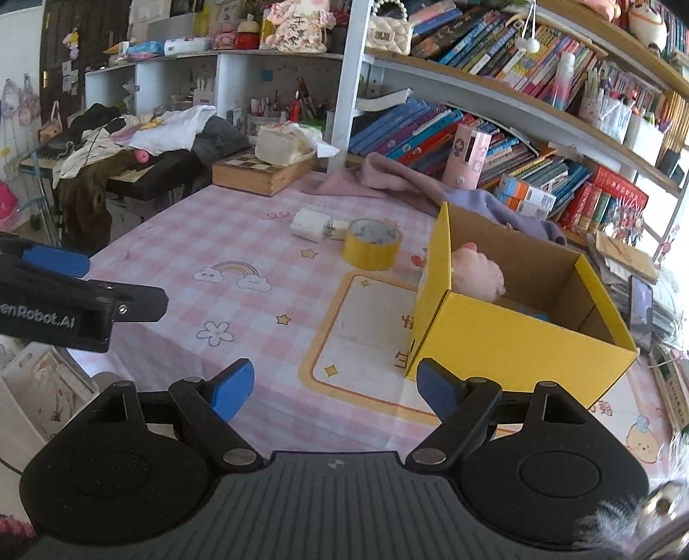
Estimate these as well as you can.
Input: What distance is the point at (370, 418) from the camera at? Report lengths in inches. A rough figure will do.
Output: Close to 11 in.
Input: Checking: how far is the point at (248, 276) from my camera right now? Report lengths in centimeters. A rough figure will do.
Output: Around 41 cm.
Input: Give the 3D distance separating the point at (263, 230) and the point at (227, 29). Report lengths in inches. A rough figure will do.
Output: The distance is about 28 in.
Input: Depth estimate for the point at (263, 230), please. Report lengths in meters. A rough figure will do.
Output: Its depth is about 0.50 m.
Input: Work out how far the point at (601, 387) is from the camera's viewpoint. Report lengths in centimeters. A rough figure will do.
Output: About 25 cm from the camera.
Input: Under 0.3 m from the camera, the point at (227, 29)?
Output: no
